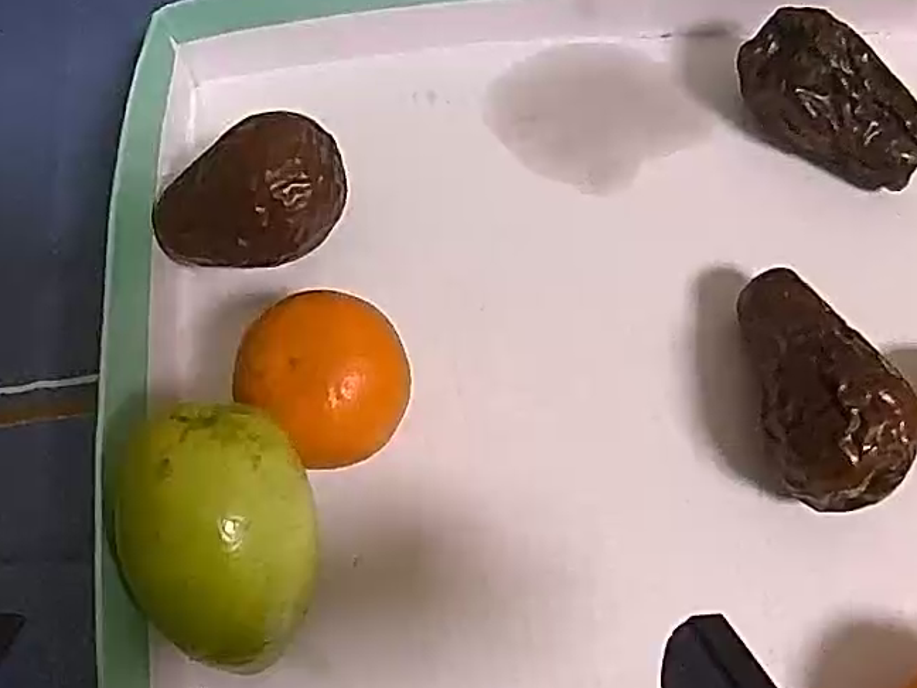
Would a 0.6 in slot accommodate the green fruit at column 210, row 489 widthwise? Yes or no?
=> no
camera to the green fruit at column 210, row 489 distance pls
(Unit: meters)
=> 0.142 m
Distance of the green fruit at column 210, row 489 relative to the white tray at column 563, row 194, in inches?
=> 4.5 in
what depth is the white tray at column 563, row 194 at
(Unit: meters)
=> 0.202 m
